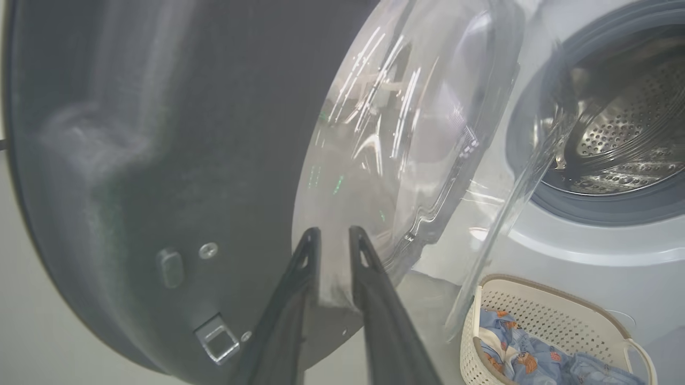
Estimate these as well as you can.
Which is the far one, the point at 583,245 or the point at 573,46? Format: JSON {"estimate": "point at 583,245"}
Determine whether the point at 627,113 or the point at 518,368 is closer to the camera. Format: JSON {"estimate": "point at 627,113"}
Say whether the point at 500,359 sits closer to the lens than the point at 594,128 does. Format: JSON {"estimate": false}
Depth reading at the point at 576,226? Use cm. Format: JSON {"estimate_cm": 46.4}
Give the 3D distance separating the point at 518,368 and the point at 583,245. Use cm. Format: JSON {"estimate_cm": 25.4}
